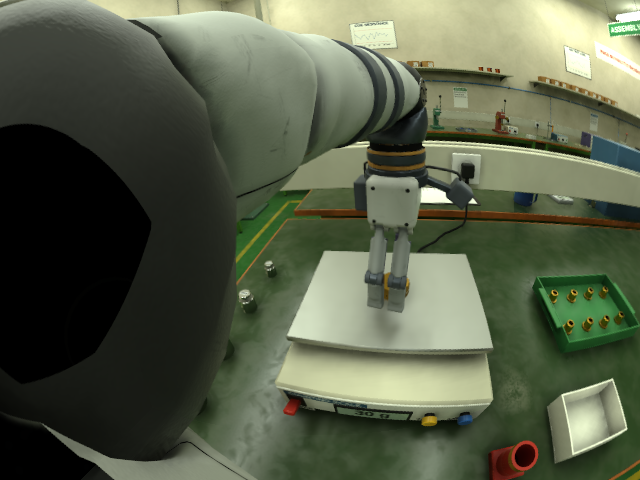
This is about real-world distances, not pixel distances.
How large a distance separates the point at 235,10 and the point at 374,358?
4.734 meters

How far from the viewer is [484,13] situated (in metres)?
1.836

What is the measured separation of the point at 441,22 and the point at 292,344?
3.967 metres

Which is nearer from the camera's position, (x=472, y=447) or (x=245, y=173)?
(x=245, y=173)

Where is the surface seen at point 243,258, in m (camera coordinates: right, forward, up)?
(-0.690, 2.164, -0.167)

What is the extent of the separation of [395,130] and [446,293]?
9.19 inches

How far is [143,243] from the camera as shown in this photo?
0.234 feet

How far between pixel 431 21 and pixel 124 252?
3.968 m

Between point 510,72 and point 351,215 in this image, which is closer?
point 351,215

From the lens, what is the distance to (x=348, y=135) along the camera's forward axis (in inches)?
4.43

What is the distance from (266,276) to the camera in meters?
0.556

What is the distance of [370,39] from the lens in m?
2.573

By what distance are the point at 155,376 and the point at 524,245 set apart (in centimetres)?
73.2

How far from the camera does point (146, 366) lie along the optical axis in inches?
0.61

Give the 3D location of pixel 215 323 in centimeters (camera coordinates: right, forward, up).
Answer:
(-1.2, 2.5, -0.9)

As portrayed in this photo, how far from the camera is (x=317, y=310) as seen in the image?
0.329m

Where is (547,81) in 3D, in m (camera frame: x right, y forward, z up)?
(3.162, 1.881, 2.203)

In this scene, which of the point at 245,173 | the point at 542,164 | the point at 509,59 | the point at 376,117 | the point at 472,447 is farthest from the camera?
the point at 509,59

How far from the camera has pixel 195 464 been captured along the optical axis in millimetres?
19

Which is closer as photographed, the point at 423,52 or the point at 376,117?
the point at 376,117

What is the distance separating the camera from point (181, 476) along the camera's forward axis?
0.013m

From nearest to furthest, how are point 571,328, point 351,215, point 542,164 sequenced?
point 571,328, point 542,164, point 351,215

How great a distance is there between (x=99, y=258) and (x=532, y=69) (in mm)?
4441
